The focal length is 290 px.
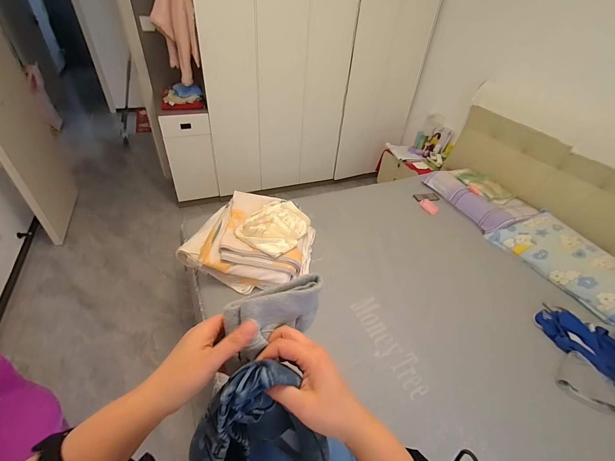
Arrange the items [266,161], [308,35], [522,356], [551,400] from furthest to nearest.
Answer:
1. [266,161]
2. [308,35]
3. [522,356]
4. [551,400]

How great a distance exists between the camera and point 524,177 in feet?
5.72

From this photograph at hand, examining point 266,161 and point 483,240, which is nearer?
point 483,240

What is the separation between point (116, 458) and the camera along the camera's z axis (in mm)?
266

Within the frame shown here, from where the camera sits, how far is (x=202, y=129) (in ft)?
6.78

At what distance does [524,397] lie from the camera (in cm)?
97.7

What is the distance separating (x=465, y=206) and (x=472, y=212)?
0.06 meters

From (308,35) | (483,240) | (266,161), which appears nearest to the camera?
(483,240)

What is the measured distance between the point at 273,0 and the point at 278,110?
0.66 meters

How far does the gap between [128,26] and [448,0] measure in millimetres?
2334

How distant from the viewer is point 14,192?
5.412 feet

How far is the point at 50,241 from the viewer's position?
1.81m

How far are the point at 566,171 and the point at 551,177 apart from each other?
0.09 m

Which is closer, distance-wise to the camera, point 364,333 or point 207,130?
point 364,333

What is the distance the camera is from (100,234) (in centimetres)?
195.6

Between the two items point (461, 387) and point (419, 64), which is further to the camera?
point (419, 64)

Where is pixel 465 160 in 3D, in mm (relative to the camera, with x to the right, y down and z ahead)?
(1145, -509, 2091)

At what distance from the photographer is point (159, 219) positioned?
225.1 centimetres

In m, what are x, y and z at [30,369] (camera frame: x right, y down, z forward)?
(-1.238, 0.623, 1.290)

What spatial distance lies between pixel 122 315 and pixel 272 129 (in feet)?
5.29

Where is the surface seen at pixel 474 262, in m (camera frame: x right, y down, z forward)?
(0.817, 0.156, 1.417)

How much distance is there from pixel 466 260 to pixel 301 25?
1788 millimetres

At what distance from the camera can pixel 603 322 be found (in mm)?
1217
